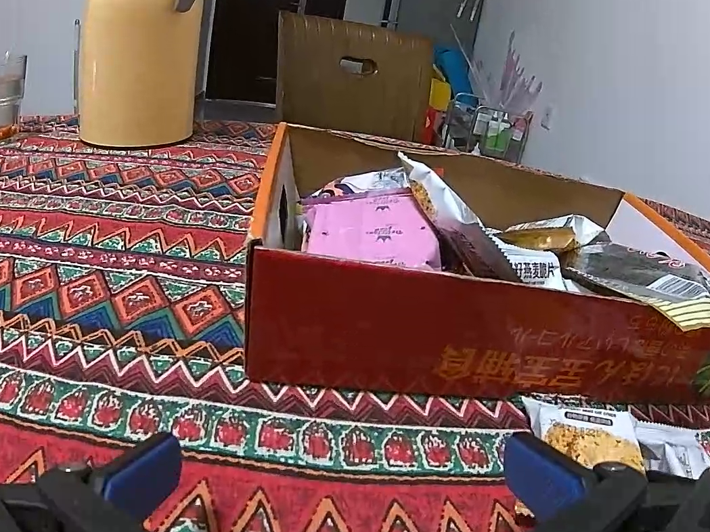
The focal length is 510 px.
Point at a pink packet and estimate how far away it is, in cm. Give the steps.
Pixel: (372, 227)
Endpoints: (309, 229), (432, 229)
Apparent size = 432 − 309 = 123 px
True size ≈ 6.0 cm
Distance from the camera = focal length × true size / apparent size = 510 × 6.0 / 123 = 24.9 cm
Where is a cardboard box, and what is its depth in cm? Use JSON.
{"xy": [331, 322], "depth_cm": 21.1}
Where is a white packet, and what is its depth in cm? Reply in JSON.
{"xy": [673, 451], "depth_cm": 19.9}
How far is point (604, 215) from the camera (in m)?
0.428
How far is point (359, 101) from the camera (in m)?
1.109
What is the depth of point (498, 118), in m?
1.847
